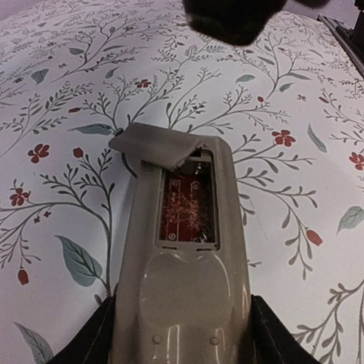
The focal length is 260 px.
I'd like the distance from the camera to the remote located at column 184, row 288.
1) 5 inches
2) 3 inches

2

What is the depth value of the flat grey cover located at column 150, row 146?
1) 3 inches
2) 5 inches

2

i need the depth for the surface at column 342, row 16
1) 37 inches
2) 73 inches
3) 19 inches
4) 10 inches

3

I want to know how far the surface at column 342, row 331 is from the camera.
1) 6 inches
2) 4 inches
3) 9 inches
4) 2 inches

2

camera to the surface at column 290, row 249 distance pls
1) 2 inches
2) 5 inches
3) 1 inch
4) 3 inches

2

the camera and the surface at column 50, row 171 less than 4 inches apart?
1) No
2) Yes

1

